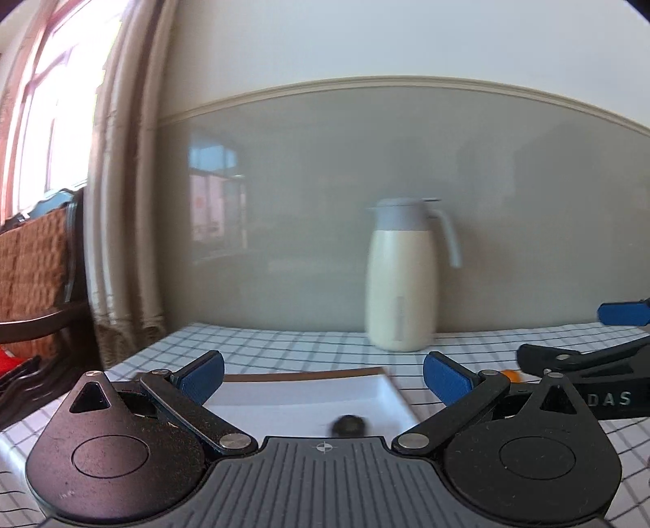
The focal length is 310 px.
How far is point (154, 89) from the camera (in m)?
0.589
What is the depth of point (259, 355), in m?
0.535
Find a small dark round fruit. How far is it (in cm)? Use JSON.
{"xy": [349, 425], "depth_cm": 28.7}
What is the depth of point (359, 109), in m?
0.589
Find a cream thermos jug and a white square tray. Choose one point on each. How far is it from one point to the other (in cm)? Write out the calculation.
Cream thermos jug: pixel (400, 280), depth: about 50.9 cm
White square tray: pixel (308, 396), depth: about 36.7 cm
Offset across the image: about 21.1 cm
Depth offset = 50.9 - 36.7 = 14.2 cm
Straight-line distance = sqrt(offset across the image^2 + depth offset^2) = sqrt(21.1^2 + 14.2^2) = 25.4 cm
